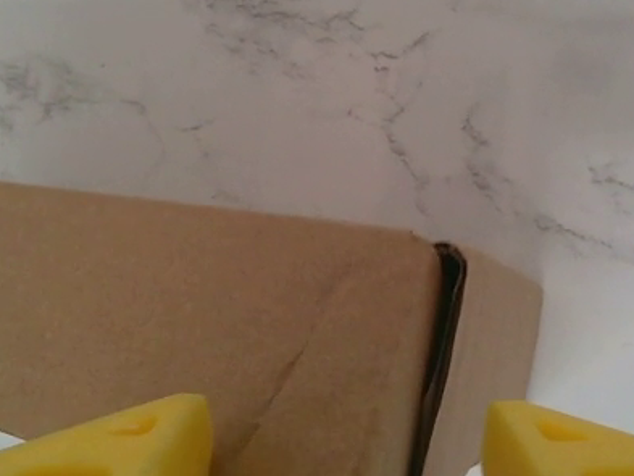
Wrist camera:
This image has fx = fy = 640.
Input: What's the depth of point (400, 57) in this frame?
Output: 284 mm
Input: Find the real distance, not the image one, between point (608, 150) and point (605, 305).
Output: 61 mm
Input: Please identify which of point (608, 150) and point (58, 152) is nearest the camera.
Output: Point (608, 150)
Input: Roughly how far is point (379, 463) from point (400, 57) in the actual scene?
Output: 218 mm
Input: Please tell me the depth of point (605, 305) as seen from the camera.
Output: 241 mm
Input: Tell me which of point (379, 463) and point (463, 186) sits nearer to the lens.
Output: Point (379, 463)
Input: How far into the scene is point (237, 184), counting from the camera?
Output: 314 mm
